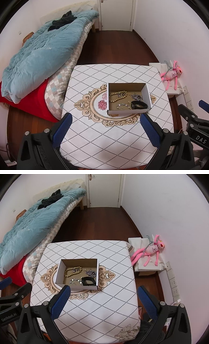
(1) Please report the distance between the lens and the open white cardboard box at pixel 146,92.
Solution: About 336 mm
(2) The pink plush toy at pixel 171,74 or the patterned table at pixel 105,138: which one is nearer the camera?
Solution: The patterned table
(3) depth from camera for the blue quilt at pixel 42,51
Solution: About 367 mm
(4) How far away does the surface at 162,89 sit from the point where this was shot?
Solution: About 398 mm
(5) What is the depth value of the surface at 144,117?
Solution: About 92 mm
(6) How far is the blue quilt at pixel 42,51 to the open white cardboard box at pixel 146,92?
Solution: About 619 mm
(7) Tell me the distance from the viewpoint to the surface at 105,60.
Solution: About 1188 mm
